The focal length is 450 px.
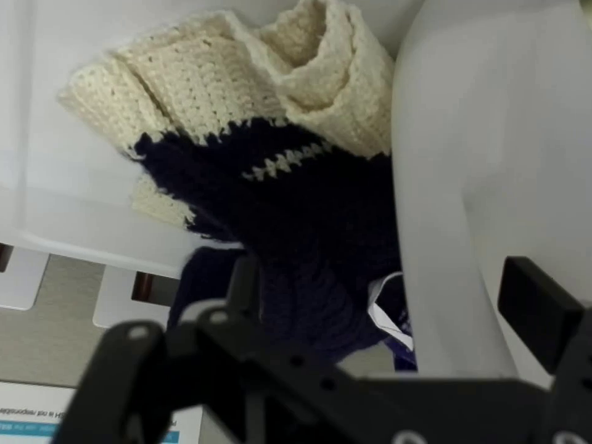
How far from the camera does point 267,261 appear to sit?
0.942ft

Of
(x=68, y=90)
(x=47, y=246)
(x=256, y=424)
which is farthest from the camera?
(x=47, y=246)

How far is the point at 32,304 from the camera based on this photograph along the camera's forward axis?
1.929 feet

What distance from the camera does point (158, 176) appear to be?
0.27 meters

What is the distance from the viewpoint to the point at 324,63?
221mm

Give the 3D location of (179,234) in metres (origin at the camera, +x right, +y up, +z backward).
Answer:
(-0.119, -0.013, -0.460)

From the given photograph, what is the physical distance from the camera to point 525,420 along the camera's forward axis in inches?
3.30

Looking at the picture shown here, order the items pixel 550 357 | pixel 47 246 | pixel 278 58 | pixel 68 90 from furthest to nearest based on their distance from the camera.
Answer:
1. pixel 47 246
2. pixel 68 90
3. pixel 278 58
4. pixel 550 357

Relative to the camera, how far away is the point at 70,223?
44.7 centimetres

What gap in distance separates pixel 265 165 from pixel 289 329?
4.33 inches

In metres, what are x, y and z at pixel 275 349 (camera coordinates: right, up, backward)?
(-0.004, -0.027, -0.095)

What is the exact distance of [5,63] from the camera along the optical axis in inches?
10.38

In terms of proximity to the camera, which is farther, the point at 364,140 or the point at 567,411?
the point at 364,140

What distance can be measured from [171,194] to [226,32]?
0.10m

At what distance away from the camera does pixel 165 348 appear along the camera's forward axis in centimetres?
10.9

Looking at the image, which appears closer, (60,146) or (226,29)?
(226,29)

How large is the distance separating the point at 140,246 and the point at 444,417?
0.45 metres

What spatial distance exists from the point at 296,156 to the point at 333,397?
8.52 inches

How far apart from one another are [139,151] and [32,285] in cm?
43.6

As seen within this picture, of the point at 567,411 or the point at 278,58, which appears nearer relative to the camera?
the point at 567,411

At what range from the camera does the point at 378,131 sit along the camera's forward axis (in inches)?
10.05

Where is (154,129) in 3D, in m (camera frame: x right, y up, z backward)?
(-0.084, 0.055, -0.267)

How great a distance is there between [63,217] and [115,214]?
0.06 meters
